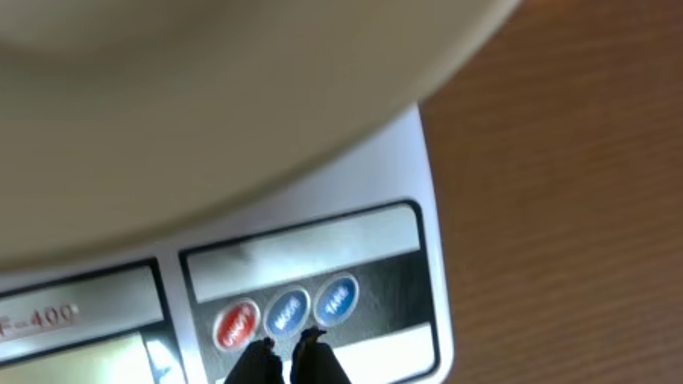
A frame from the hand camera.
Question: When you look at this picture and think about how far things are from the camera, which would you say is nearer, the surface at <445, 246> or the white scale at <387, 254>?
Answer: The white scale at <387, 254>.

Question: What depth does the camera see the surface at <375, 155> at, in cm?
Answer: 14.0cm.

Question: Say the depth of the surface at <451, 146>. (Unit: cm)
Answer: 17.1cm.

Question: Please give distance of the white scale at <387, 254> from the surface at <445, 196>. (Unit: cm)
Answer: 3.9cm.

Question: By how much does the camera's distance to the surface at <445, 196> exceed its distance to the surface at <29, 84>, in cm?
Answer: 7.6cm.

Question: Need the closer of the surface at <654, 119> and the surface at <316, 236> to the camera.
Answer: The surface at <316, 236>.

